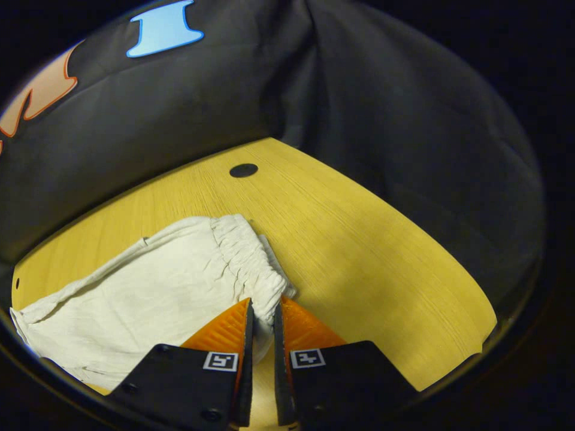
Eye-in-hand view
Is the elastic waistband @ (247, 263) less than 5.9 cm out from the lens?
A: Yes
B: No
B: No
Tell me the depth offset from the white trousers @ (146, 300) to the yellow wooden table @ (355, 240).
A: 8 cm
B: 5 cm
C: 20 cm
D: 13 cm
A: 8 cm
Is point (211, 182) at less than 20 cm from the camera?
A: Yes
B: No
B: No
